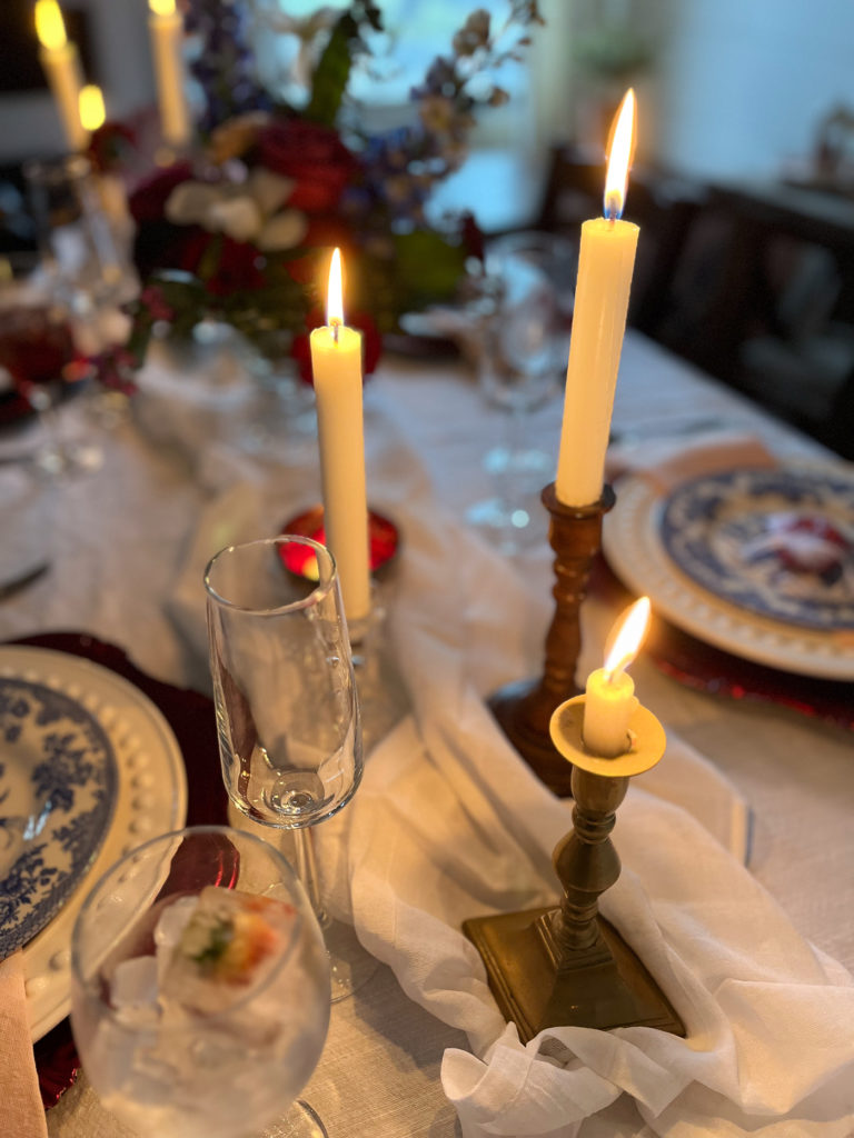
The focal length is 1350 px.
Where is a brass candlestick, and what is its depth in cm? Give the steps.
Pixel: (575, 931)
Edges: (562, 1024), (582, 696)
Size in the image = sqrt((582 - 562)**2 + (1024 - 696)**2) = 329 px
Actual size ~ 13.4 cm
Distance from the camera = focal length * actual size / size in the image = 1350 * 13.4 / 329 = 55.0 cm
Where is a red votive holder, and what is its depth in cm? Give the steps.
Pixel: (317, 531)
Edges: (279, 550), (398, 538)
Size in the image = sqrt((398 - 279)**2 + (550 - 538)**2) = 120 px
Actual size ~ 7.0 cm
Distance from the camera = focal length * actual size / size in the image = 1350 * 7.0 / 120 = 78.8 cm
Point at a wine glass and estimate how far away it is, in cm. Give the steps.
Pixel: (287, 708)
Edges: (259, 540), (338, 998)
Size in the image = sqrt((338 - 259)**2 + (998 - 540)**2) = 465 px
Actual size ~ 18.9 cm
Distance from the camera = focal length * actual size / size in the image = 1350 * 18.9 / 465 = 54.9 cm
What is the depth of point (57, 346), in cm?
90.0
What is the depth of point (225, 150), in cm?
85.3
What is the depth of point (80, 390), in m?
1.05
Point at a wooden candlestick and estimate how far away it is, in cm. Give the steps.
Pixel: (559, 642)
Edges: (532, 769), (605, 487)
Size in the image = sqrt((605 - 532)**2 + (769 - 487)**2) = 291 px
Actual size ~ 14.1 cm
Distance from the camera = focal length * actual size / size in the image = 1350 * 14.1 / 291 = 65.4 cm
